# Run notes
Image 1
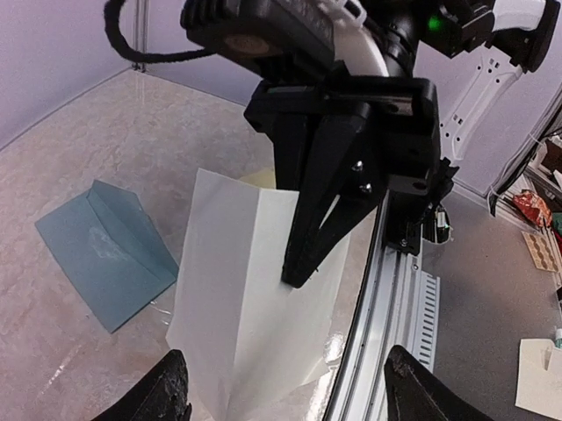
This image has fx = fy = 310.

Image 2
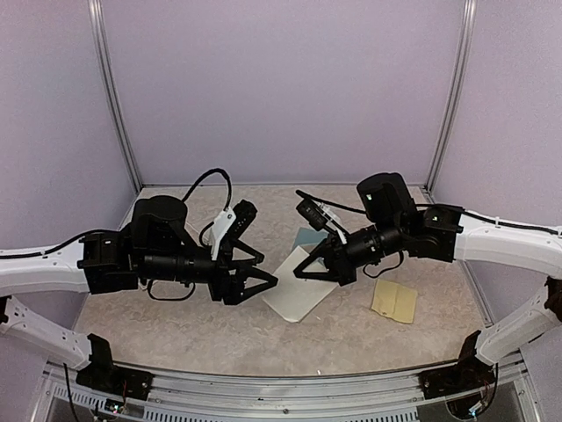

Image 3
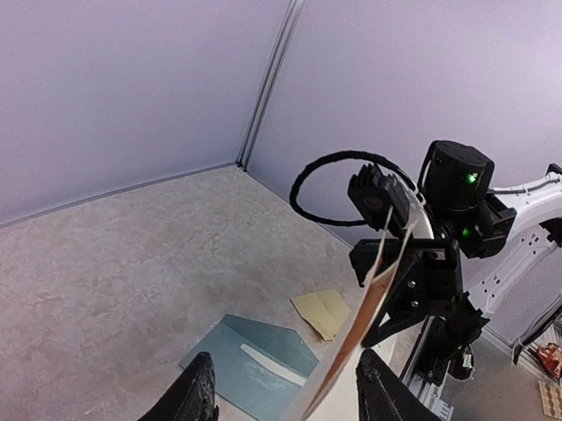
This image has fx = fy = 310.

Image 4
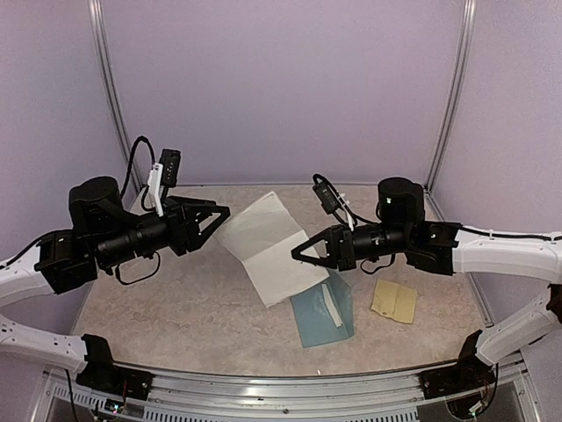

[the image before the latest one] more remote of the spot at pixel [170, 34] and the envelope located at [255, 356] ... The spot at pixel [170, 34].
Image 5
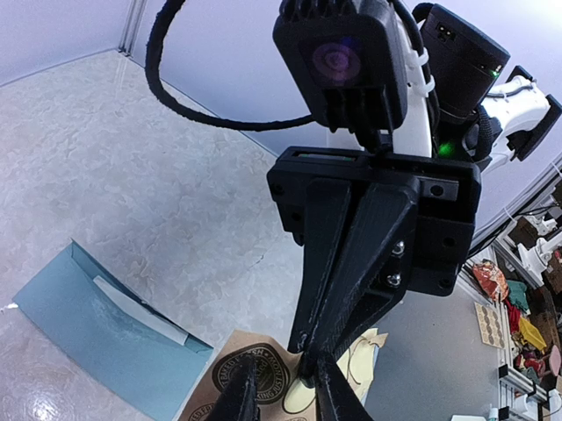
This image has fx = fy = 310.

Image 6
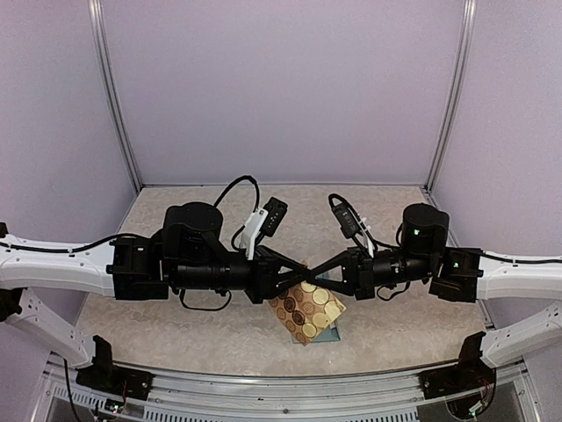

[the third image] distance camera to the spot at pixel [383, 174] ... 215 mm.
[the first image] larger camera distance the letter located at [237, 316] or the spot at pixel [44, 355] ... The spot at pixel [44, 355].
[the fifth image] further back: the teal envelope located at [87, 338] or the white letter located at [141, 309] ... The white letter.
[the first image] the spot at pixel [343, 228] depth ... 157 mm.
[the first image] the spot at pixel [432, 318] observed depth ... 410 mm.
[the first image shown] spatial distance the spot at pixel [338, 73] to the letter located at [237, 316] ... 121 mm.
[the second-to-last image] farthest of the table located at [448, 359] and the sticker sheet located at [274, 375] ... The table.
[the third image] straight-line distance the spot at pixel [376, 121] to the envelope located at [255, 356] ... 612 mm.
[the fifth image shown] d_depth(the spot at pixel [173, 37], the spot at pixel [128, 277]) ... 317 mm.
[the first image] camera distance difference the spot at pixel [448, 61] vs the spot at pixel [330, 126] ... 399 mm.
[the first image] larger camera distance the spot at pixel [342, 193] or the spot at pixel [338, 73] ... The spot at pixel [342, 193].
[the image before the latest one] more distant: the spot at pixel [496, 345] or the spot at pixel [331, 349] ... The spot at pixel [496, 345].
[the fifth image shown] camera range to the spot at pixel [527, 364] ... 1600 mm.
